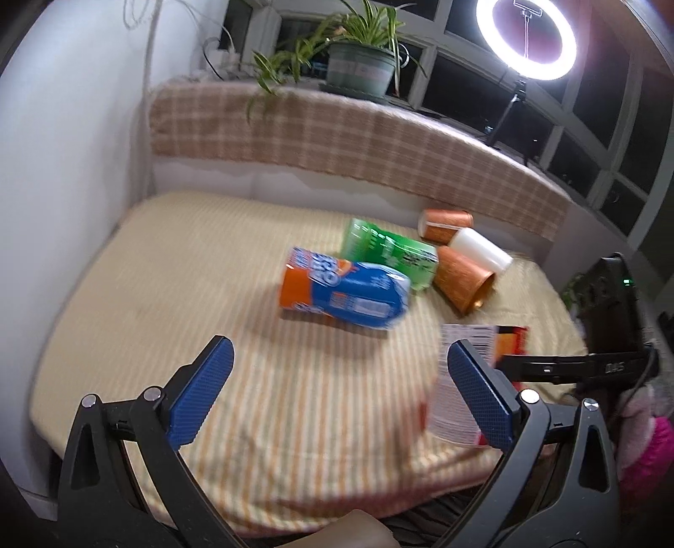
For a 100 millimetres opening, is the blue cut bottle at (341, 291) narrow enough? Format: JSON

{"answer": true}

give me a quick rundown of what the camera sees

A gripper with blue pads is open over a striped cloth holding a blue and orange bottle, a green bottle, some cups and a packet, with a potted plant and a lit ring light by the windows behind.

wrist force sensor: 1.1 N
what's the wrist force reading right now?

1.1 N

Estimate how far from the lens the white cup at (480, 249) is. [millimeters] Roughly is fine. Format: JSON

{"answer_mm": 350}

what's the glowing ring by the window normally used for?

lighting for photos or video

